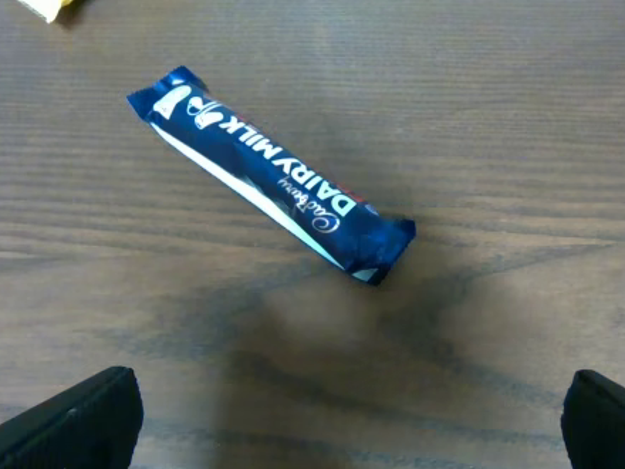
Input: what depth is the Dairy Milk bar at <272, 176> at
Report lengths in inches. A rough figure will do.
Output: 8 in.
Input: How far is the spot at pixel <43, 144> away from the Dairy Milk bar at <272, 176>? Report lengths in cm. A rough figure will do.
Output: 13 cm.
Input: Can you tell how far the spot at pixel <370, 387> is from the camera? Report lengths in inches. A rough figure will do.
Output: 7 in.
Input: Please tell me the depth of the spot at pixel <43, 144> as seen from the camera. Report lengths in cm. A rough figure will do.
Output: 25 cm.
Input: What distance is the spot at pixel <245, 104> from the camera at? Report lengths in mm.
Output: 247 mm.
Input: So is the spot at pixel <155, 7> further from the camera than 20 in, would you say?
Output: No.
